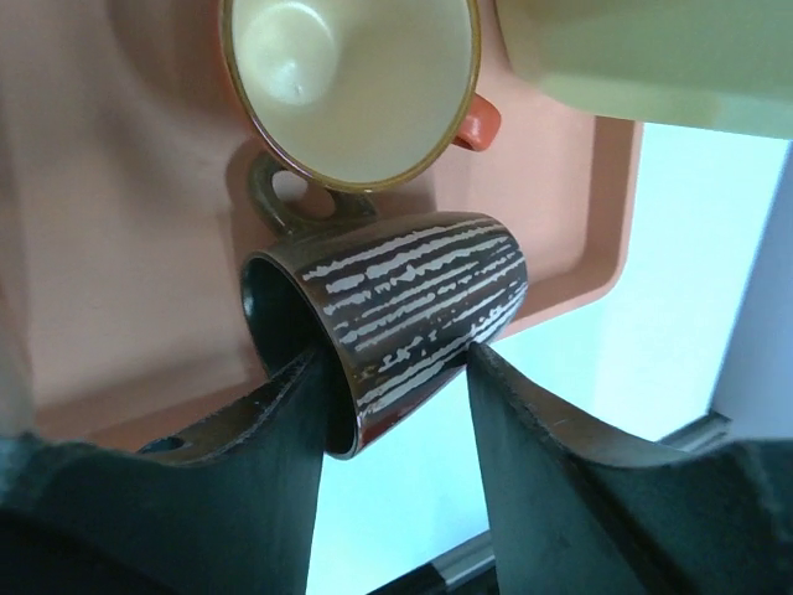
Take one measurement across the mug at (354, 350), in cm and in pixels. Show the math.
True size ≈ 6.9 cm
Edges: (327, 448), (391, 219)
Size in pixels = √((391 − 327)² + (448 − 219)²) = 238 px
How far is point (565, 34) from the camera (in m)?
0.15
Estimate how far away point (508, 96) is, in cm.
20.3
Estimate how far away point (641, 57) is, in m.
0.13
